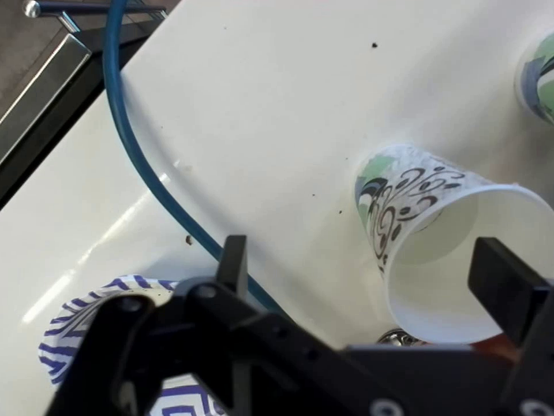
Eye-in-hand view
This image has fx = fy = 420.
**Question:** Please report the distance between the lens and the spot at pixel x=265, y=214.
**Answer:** 11.9 in

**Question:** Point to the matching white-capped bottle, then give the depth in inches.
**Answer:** I don't see any matching white-capped bottle in this image.

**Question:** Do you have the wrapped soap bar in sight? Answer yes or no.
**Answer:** no

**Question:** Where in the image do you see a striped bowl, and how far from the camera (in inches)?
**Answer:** x=63, y=337, 11.5 in

